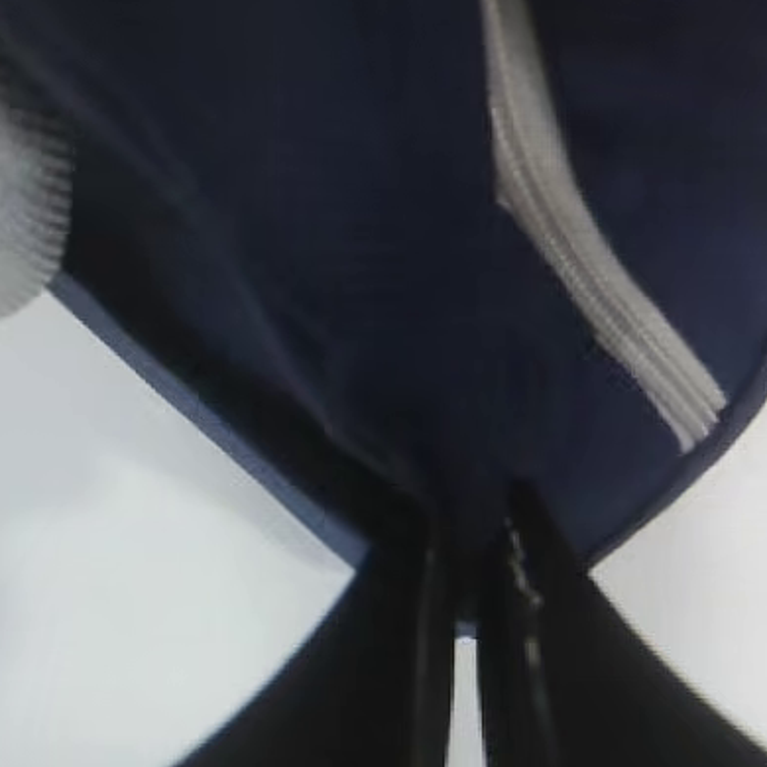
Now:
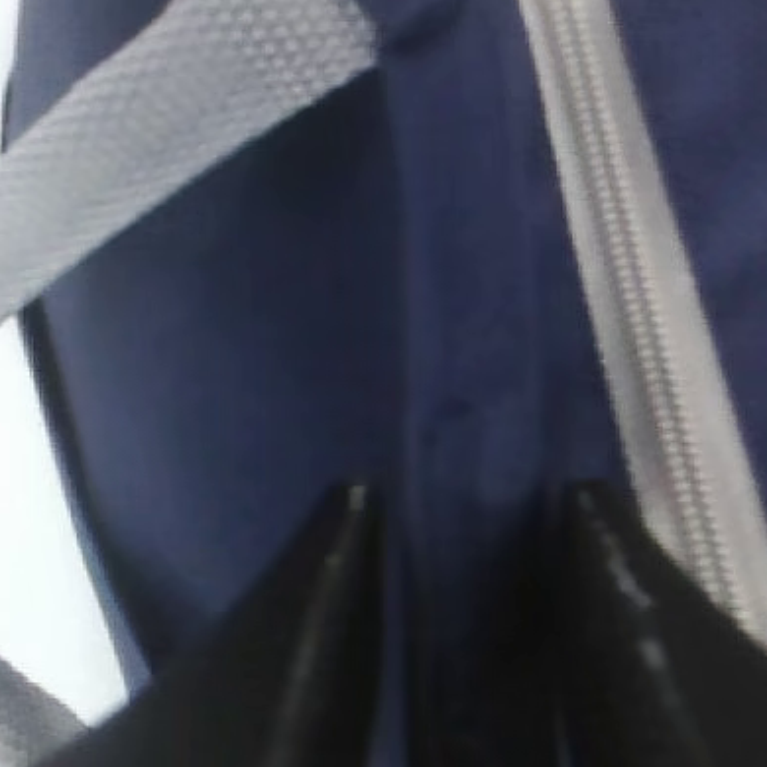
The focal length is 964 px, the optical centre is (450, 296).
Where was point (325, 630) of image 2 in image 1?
on the gripper
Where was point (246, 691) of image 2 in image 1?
on the gripper
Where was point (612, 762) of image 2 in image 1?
on the gripper
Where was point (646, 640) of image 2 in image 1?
on the gripper
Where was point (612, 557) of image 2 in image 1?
on the gripper
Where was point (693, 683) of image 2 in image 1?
on the gripper
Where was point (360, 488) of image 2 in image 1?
on the gripper
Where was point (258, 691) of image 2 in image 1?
on the gripper
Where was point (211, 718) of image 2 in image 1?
on the gripper
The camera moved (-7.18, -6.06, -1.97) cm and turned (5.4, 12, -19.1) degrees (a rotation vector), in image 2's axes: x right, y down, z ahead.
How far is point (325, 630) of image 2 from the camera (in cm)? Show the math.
In image 1: it moves with the camera, so can't triangulate
Estimated depth ~ 8.4 cm
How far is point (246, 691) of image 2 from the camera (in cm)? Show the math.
In image 1: it moves with the camera, so can't triangulate
Estimated depth ~ 7.4 cm
